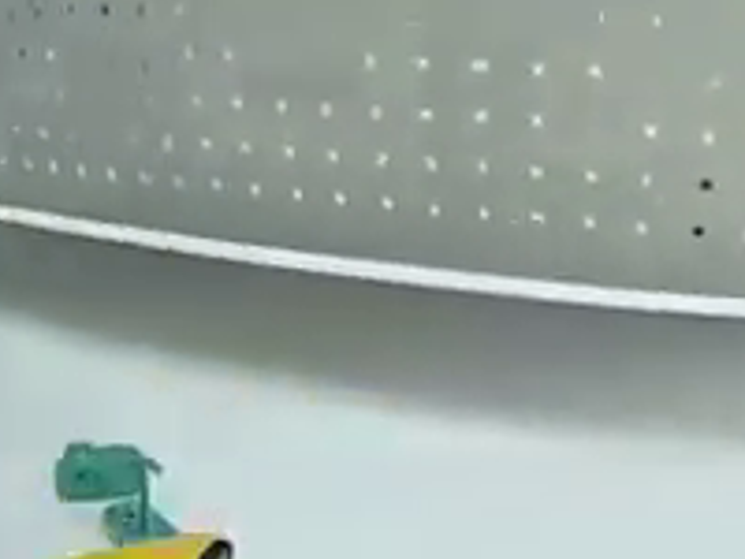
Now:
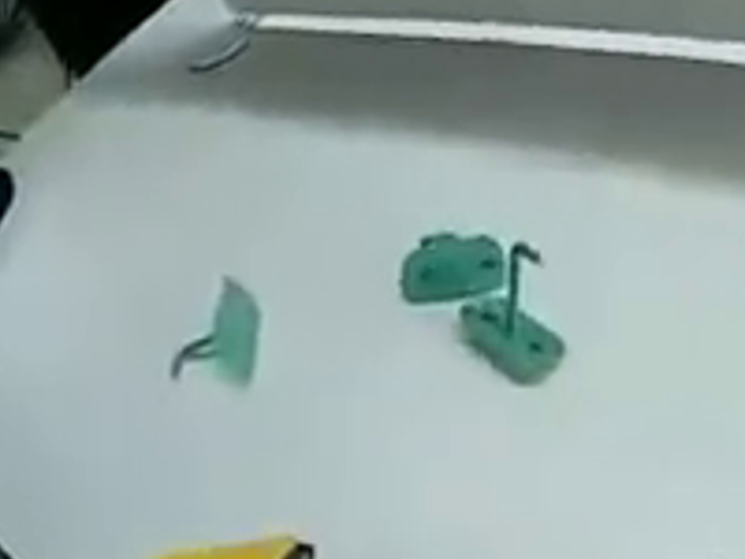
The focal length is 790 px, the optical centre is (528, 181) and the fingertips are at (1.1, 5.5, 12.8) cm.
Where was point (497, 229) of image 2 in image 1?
[138, 438]
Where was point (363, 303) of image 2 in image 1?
[22, 498]
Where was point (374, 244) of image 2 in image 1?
[31, 442]
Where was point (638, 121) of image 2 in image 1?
[277, 335]
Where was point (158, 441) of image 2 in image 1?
out of view
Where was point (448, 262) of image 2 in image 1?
[96, 466]
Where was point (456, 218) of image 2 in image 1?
[104, 424]
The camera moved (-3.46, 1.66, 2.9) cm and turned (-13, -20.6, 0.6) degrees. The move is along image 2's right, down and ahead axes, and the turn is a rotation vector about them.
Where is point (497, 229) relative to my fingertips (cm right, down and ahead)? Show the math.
Match in image 1: (138, 438)
Lens distortion: too large to triangulate
Depth: about 34.2 cm
Right of the camera = (x - centre x) * depth / focal length = (497 - 528) * 34.2 / 790 = -1.3 cm
Down from the camera = (y - centre y) * depth / focal length = (229 - 181) * 34.2 / 790 = 2.1 cm
From the fingertips = (right, down, depth) - fingertips = (-1.3, 2.1, 34.2) - (1.1, 5.5, 12.8) = (-2.4, -3.4, 21.4) cm
Between the fingers? no
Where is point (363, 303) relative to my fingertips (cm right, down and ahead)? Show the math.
Match in image 1: (22, 498)
Lens distortion: too large to triangulate
Depth: about 32.7 cm
Right of the camera: about -7.0 cm
Down from the camera: about 5.2 cm
From the fingertips = (right, down, depth) - fingertips = (-7.0, 5.2, 32.7) - (1.1, 5.5, 12.8) = (-8.1, -0.3, 19.9) cm
Between the fingers? no
